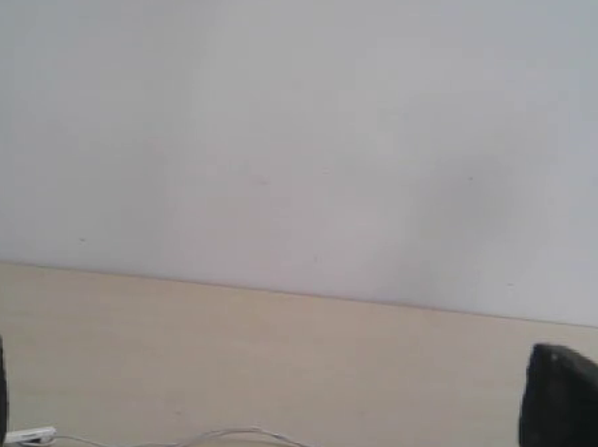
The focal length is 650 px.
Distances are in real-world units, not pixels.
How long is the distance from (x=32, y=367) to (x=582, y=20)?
24.69 inches

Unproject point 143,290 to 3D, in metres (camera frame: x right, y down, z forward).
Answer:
(-0.163, 0.070, 0.681)

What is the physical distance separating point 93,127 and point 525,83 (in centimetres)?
45.3

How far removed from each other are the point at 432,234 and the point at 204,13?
0.35 meters

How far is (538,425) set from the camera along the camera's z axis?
12.7 cm

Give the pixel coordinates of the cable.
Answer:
[244,430]

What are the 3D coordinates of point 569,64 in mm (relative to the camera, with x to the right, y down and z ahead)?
(286, -169, 714)

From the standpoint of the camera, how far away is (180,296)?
686 millimetres

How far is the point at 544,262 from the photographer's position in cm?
80.6

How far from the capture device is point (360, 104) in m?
0.68

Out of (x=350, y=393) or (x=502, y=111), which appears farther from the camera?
(x=502, y=111)

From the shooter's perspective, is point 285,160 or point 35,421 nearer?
point 35,421

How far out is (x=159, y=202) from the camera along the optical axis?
0.68m

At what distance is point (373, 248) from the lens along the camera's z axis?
750mm

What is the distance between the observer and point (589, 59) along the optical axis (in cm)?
71.7

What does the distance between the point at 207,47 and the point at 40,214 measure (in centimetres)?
24.3

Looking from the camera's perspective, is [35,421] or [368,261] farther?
[368,261]

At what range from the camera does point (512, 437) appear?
1.846 feet
